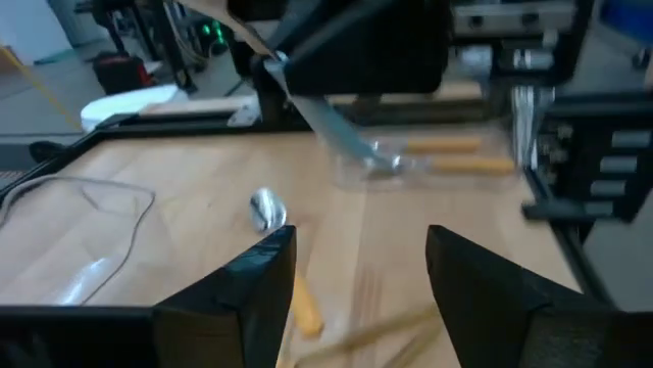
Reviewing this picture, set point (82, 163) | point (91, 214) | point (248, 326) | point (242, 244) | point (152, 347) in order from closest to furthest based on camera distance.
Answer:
point (152, 347) → point (248, 326) → point (242, 244) → point (91, 214) → point (82, 163)

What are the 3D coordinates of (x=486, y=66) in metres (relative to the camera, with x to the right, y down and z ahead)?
(0.073, -0.056, 0.153)

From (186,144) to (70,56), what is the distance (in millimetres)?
5450

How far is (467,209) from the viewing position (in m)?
0.360

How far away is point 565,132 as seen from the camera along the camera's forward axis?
491 millimetres

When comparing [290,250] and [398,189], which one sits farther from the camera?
[398,189]

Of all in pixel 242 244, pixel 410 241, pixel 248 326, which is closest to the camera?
pixel 248 326

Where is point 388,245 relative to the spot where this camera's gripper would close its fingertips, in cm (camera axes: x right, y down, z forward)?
(4.9, 3.9, 22.2)

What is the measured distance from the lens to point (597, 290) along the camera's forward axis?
26.1cm

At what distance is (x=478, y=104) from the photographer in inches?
20.47

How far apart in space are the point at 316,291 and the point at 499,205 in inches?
8.58

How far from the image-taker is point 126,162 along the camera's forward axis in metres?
0.571

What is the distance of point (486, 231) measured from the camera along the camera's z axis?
1.080 feet

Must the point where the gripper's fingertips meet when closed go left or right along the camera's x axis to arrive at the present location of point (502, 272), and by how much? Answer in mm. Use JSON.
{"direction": "right", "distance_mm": 28}

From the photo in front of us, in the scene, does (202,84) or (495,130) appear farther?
(202,84)

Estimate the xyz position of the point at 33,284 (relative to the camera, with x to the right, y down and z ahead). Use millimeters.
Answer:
(-321, 106, 356)

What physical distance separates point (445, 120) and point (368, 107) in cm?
12.3

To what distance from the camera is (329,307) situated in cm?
28.4

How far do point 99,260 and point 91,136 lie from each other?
1.228ft

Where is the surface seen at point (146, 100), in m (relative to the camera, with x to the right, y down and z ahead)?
(-0.896, -0.425, 1.613)

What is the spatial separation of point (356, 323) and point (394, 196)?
171 millimetres

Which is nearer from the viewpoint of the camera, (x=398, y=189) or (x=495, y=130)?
(x=398, y=189)

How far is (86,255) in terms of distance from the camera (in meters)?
0.384

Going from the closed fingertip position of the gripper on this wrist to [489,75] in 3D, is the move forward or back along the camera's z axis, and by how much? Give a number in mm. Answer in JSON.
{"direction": "forward", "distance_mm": 42}

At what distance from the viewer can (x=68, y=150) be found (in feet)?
1.941

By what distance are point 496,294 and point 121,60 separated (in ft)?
13.419

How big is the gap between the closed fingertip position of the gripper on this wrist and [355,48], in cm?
7.4
